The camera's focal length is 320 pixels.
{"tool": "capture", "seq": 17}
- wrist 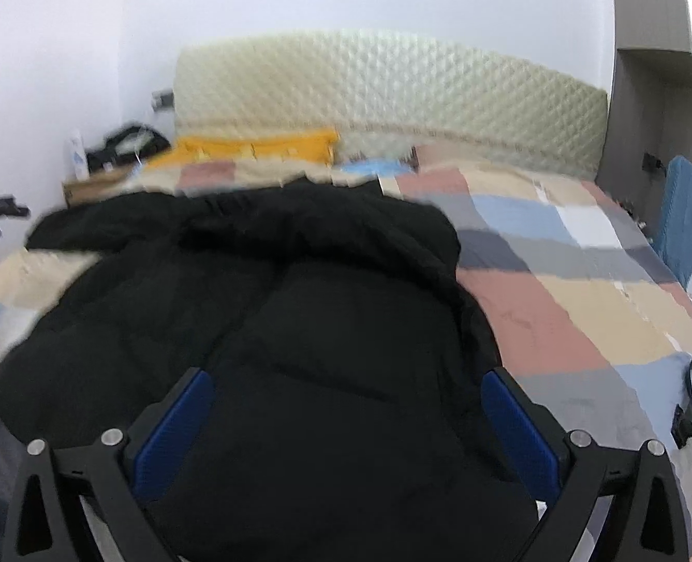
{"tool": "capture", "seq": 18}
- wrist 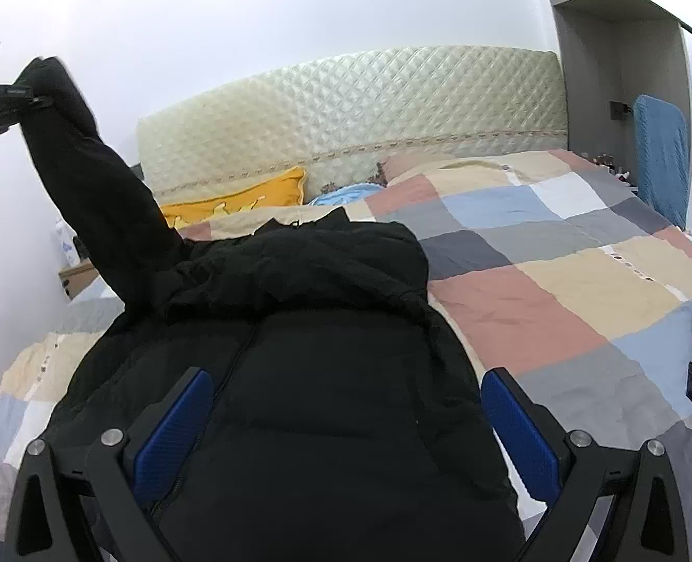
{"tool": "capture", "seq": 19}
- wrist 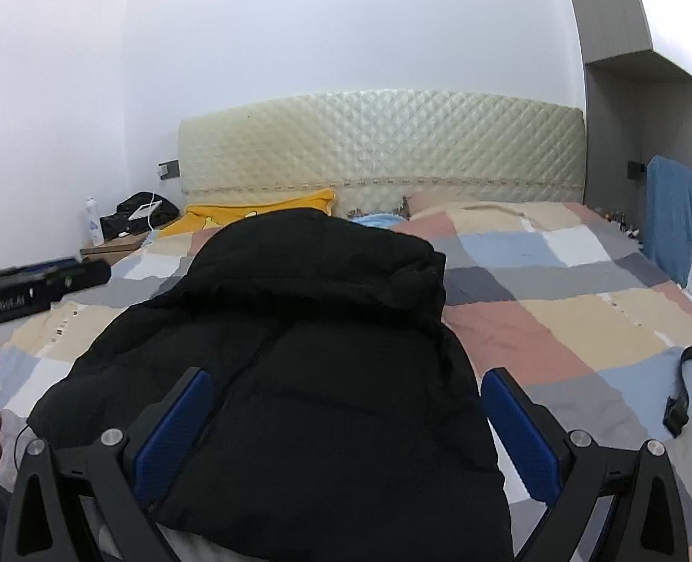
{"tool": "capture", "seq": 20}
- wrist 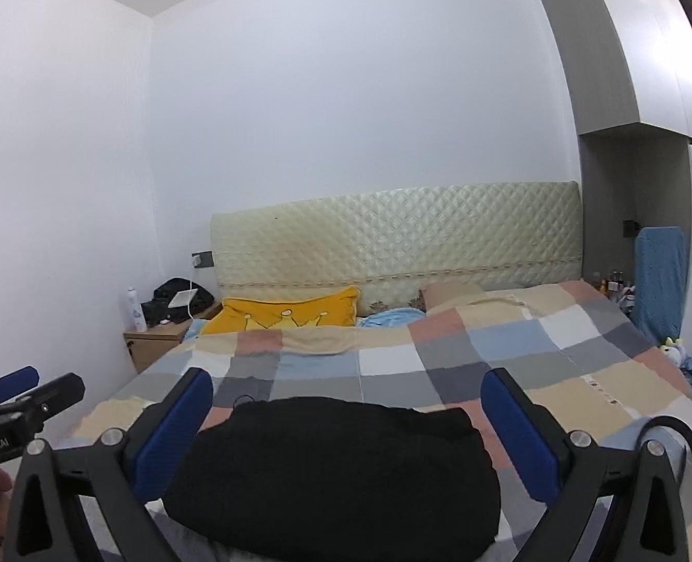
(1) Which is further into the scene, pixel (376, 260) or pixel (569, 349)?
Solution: pixel (376, 260)
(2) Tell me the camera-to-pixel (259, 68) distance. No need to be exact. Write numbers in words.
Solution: one hundred twenty-nine centimetres
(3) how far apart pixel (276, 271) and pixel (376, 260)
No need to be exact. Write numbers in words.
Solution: forty-five centimetres
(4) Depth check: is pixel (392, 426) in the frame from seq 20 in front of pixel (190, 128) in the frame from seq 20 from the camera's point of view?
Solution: yes
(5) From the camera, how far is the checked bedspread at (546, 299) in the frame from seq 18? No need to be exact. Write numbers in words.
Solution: forty-two centimetres
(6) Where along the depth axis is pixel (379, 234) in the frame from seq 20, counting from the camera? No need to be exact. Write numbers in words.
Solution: one hundred thirty-three centimetres
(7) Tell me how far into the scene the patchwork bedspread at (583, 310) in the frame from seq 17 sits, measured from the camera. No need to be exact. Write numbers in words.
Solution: forty-three centimetres
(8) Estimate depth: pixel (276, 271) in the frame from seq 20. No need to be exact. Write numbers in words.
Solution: one hundred forty-three centimetres
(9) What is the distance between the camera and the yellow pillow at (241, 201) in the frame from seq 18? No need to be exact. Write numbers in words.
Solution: ninety-five centimetres
